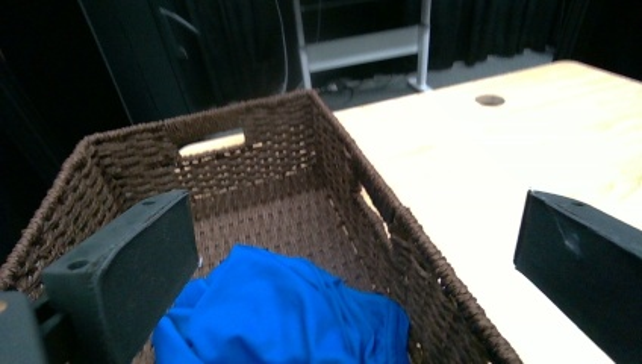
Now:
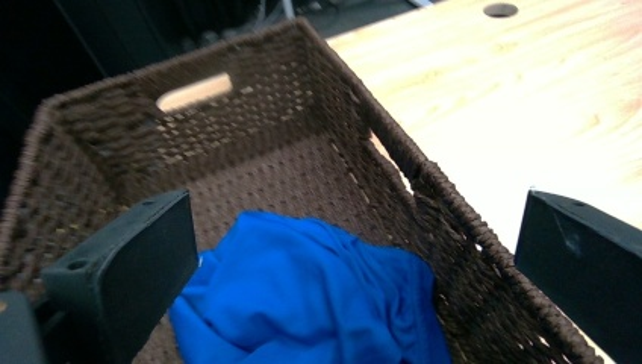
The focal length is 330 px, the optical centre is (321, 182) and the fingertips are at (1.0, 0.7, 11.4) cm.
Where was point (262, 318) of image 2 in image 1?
[240, 342]
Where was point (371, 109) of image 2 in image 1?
[360, 163]
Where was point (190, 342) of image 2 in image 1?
[169, 360]
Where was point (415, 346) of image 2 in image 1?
out of view
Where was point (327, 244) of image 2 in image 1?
[311, 280]
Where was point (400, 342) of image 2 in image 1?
out of view
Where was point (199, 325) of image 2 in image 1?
[180, 345]
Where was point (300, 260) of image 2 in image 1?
[284, 291]
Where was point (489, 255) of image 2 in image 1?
[446, 285]
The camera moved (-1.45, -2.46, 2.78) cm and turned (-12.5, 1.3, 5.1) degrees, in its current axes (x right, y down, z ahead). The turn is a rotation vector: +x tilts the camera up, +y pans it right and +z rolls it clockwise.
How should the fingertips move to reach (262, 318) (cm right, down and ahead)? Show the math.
Match in image 1: (240, 342)
Lens distortion: small
Corrected for the turn = (240, 342) rotated by (12.5, -1.3, -5.1) degrees = (249, 267)
Disparity in y = 267 − 318 = -51 px
Pixels from centre = 267 − 182 = 85 px
Depth = (focal length × move down − pixels from centre × move ahead) ÷ disparity = (330 × (-2.46) − 85 × 2.78) ÷ (-51) = (-811.8 − 236.3) ÷ (-51) = -1048.1 ÷ (-51) = 20.6 cm
Right of the camera = (x − centre x) × depth ÷ focal length = (262 − 321) × 20.6 ÷ 330 = -3.7 cm
Down from the camera = (y − centre y) × depth ÷ focal length = (318 − 182) × 20.6 ÷ 330 = 8.5 cm
Offset = (right, down, depth) − fingertips = (-3.7, 8.5, 20.6) − (1.0, 0.7, 11.4) = (-4.7, 7.8, 9.2) cm
Would closing now pinch that exact spot? no
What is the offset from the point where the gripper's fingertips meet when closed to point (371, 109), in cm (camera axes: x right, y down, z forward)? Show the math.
Match in image 1: (360, 163)
Lens distortion: small
Corrected for the turn = (360, 163) rotated by (12.5, -1.3, -5.1) degrees = (349, 86)
Disparity in y = 86 − 109 = -23 px
Pixels from centre = 86 − 182 = -96 px
Depth = (focal length × move down − pixels from centre × move ahead) ÷ disparity = (330 × (-2.46) − (-96) × 2.78) ÷ (-23) = (-811.8 − (-266.88)) ÷ (-23) = -544.92 ÷ (-23) = 23.7 cm
Right of the camera = (x − centre x) × depth ÷ focal length = (371 − 321) × 23.7 ÷ 330 = 3.6 cm
Down from the camera = (y − centre y) × depth ÷ focal length = (109 − 182) × 23.7 ÷ 330 = -5.2 cm
Offset = (right, down, depth) − fingertips = (3.6, -5.2, 23.7) − (1.0, 0.7, 11.4) = (2.6, -5.9, 12.3) cm
Would closing now pinch that exact spot? no
